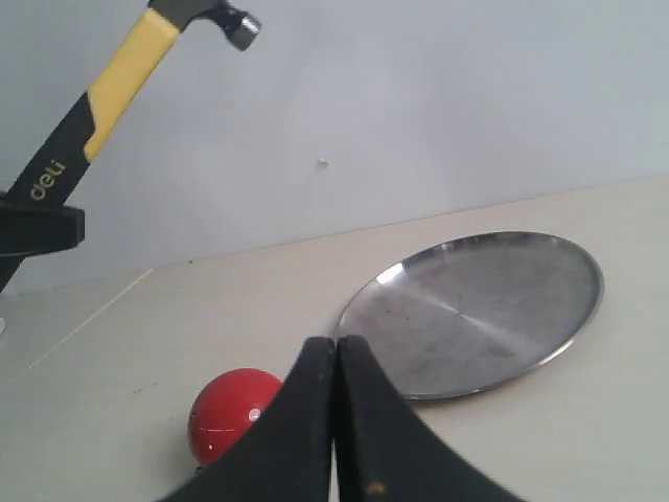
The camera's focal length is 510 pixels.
the spot at pixel (129, 327) vs the spot at pixel (69, 293), which is further away
the spot at pixel (69, 293)
Work out how far the spot at pixel (100, 398) is from the camera's viewpoint.
around 672mm
what depth is the spot at pixel (284, 236) at
around 894mm
Give an estimate of the distance between the spot at pixel (100, 398) and the spot at pixel (129, 327).
around 195mm
Who's farther from the camera here, the spot at pixel (533, 340) or the spot at pixel (157, 210)?
the spot at pixel (157, 210)
Please tell me the depth of the spot at pixel (135, 168) as seen from the camera.
around 921mm
